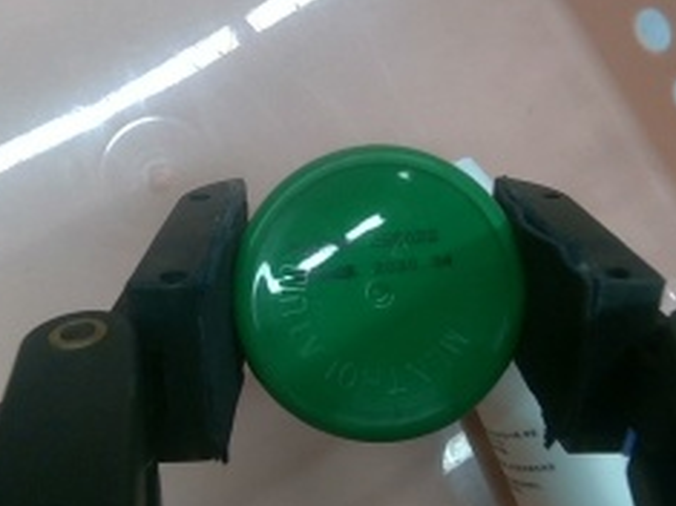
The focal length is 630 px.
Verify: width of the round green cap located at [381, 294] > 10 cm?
No.
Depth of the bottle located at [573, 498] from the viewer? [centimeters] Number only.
10.6
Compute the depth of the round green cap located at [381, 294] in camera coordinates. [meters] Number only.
0.089
